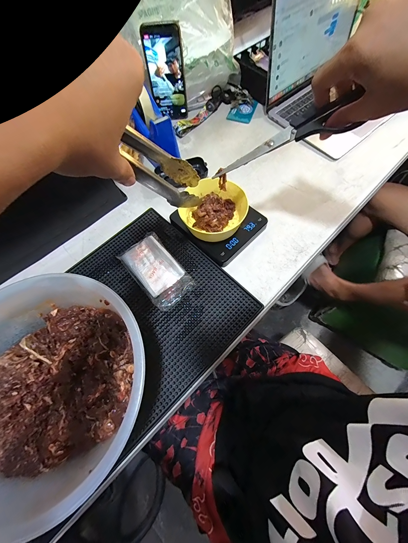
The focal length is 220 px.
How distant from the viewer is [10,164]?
8.1 centimetres

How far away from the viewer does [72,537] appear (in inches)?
31.94

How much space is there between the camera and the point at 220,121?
0.56 metres

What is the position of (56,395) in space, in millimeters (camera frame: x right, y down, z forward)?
(-196, 165, 290)

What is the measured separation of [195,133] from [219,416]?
663 millimetres

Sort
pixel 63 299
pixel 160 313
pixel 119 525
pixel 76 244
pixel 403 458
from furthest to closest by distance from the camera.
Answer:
1. pixel 119 525
2. pixel 76 244
3. pixel 160 313
4. pixel 63 299
5. pixel 403 458

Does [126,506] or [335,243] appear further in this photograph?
[335,243]

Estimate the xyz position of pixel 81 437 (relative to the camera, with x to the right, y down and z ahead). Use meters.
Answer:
(-0.145, 0.197, 0.260)

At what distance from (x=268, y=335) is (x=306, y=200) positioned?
0.79 meters

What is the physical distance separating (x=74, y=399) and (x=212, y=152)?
21.19 inches

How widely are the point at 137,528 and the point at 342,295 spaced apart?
43.14 inches

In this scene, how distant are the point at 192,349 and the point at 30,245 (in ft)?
1.13

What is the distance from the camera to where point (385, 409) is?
0.795ft

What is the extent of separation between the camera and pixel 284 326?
1.09 m

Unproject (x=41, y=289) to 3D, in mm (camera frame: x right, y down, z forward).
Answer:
(-210, 24, 284)

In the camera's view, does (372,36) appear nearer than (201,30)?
Yes

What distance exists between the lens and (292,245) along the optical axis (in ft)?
1.33

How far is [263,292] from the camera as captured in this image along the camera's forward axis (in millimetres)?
373

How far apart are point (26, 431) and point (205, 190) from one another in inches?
16.98

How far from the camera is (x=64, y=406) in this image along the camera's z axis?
0.28 meters

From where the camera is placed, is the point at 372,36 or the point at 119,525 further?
the point at 119,525

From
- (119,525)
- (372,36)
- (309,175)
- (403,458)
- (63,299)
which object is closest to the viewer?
(372,36)

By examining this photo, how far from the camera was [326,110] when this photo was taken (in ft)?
0.86
